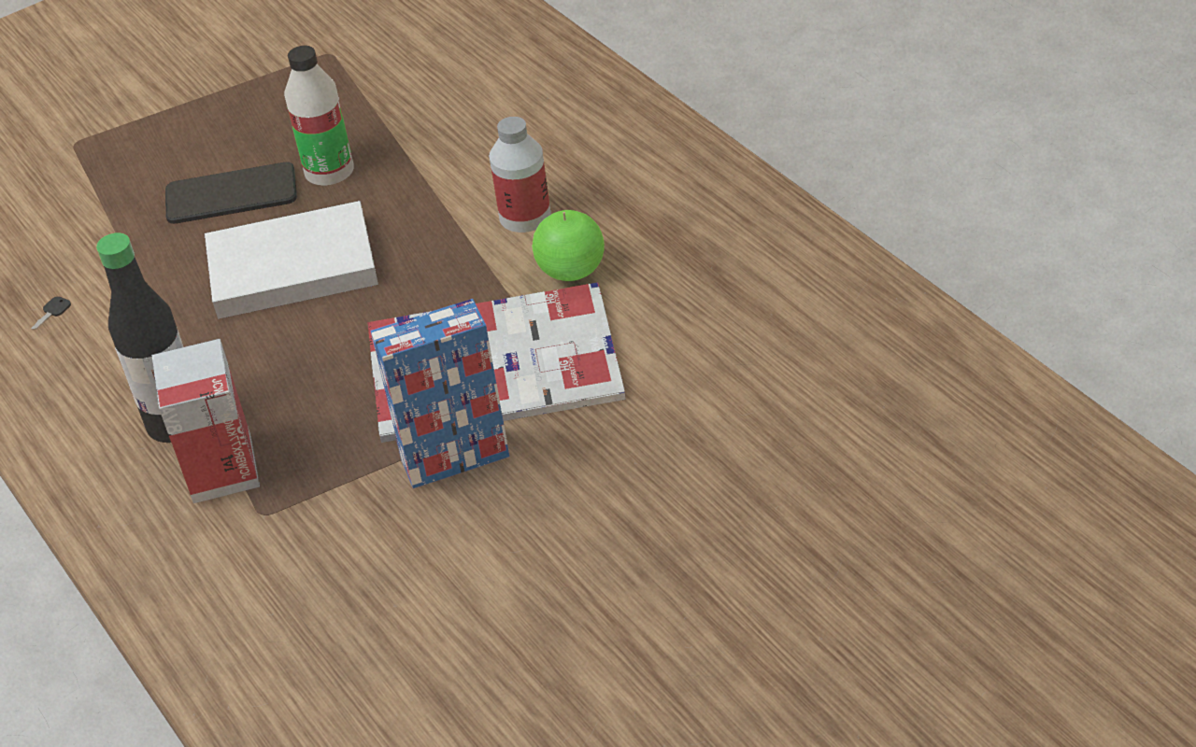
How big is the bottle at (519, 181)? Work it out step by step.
Physical size ≈ 12.9 cm
Edges: (510, 116), (527, 231)
Size in pixels = √((527 − 510)² + (231 − 116)²) = 116 px
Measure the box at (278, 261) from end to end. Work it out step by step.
Physical size ≈ 16.9 cm
Edges: (210, 276), (368, 242)
Size in pixels = √((368 − 210)² + (276 − 242)²) = 162 px
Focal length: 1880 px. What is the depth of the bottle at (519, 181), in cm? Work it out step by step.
Depth = focal length × physical size / size in pixels = 1880 × 12.9 / 116 = 209.1 cm
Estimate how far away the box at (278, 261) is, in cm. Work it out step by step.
Depth = focal length × physical size / size in pixels = 1880 × 16.9 / 162 = 196.1 cm
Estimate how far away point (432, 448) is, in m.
1.738
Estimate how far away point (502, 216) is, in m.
2.016
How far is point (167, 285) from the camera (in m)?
2.006
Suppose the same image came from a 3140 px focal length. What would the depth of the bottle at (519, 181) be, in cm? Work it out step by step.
Depth = focal length × physical size / size in pixels = 3140 × 12.9 / 116 = 349.2 cm
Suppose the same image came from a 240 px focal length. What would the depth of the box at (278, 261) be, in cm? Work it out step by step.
Depth = focal length × physical size / size in pixels = 240 × 16.9 / 162 = 25.0 cm
